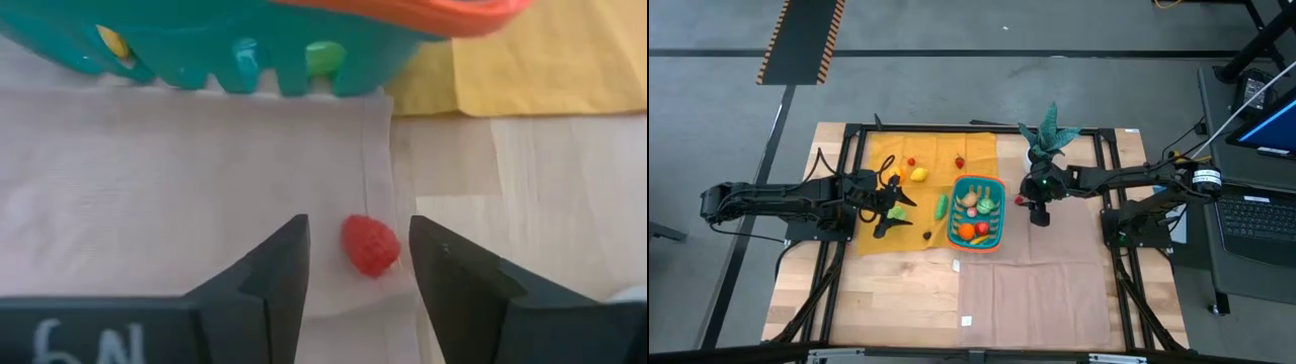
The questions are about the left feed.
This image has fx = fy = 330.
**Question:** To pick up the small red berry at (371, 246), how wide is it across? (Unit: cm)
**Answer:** 2.9 centimetres

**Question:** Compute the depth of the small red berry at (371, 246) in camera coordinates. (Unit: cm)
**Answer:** 14.2 centimetres

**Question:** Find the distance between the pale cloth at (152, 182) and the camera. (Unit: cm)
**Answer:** 15.6 centimetres

